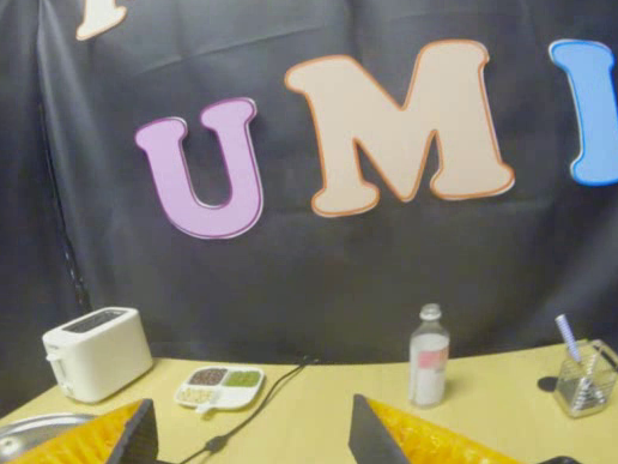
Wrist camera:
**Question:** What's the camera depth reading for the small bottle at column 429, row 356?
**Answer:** 0.530 metres

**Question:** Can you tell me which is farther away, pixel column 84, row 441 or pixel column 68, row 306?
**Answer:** pixel column 68, row 306

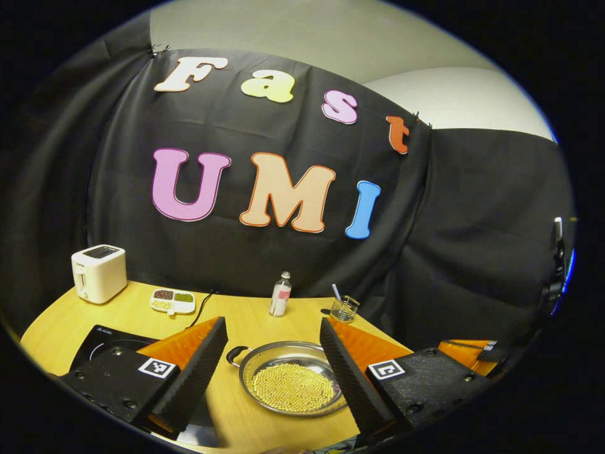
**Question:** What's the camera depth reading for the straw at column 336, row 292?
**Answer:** 0.719 metres

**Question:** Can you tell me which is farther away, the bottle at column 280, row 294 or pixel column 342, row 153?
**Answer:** pixel column 342, row 153

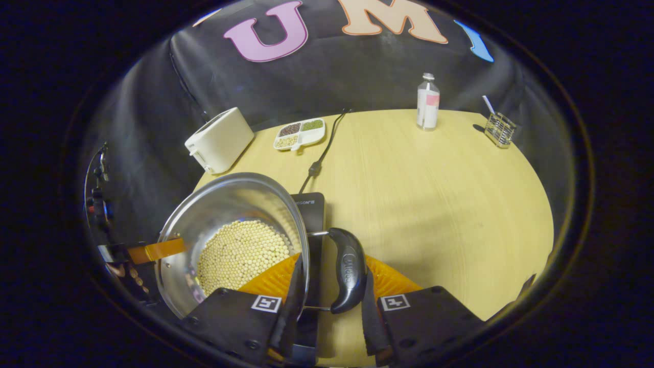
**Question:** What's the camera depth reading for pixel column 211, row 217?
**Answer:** 0.220 metres

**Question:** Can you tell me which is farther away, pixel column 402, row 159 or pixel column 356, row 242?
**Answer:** pixel column 402, row 159

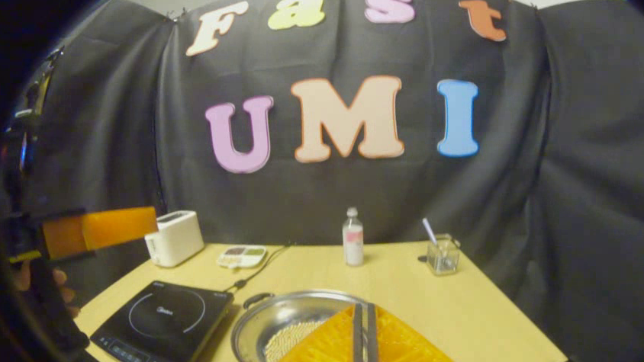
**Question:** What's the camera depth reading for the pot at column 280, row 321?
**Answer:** 0.409 metres

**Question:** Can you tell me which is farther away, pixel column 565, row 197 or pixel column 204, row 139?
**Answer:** pixel column 204, row 139

